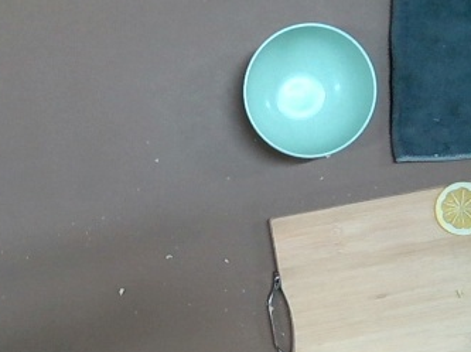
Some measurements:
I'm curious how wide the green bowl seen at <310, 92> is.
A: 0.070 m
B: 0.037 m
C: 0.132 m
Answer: C
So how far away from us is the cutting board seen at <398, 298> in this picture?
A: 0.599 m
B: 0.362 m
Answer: A
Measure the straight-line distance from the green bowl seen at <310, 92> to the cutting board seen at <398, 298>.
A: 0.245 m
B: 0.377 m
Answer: A
